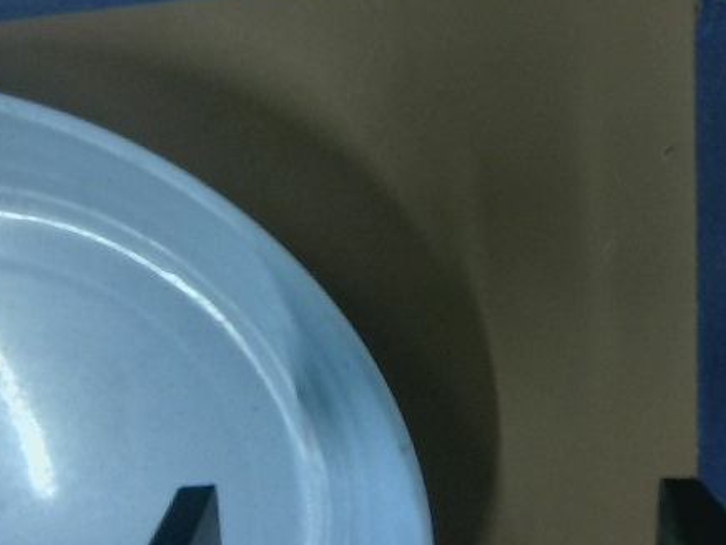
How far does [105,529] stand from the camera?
0.605ft

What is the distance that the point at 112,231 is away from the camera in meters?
0.155

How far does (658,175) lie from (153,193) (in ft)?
0.331

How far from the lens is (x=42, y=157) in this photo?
0.145 m

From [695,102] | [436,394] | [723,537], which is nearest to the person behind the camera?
[723,537]

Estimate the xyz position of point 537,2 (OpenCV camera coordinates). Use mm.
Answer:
(34, -53, 146)

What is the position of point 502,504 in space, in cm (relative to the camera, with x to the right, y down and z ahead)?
(3.2, 5.4, 18.1)

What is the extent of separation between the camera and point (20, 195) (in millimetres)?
153

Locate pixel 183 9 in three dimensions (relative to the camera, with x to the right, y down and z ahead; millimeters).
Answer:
(-36, -52, 150)

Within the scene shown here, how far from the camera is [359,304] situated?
167 mm

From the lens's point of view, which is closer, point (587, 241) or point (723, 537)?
point (723, 537)

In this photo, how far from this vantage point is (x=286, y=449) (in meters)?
0.174

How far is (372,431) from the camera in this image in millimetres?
161

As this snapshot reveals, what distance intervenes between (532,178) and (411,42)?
0.037 metres

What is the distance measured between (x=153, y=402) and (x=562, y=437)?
0.091 metres

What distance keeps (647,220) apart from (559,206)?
0.74 inches

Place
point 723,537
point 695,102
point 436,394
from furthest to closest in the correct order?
1. point 436,394
2. point 695,102
3. point 723,537

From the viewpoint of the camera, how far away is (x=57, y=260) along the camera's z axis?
161 mm

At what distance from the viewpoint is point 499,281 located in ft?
0.539

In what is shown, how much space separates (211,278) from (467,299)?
0.054 meters

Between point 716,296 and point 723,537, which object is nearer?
point 723,537

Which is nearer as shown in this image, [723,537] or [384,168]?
[723,537]

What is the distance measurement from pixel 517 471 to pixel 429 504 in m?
0.022
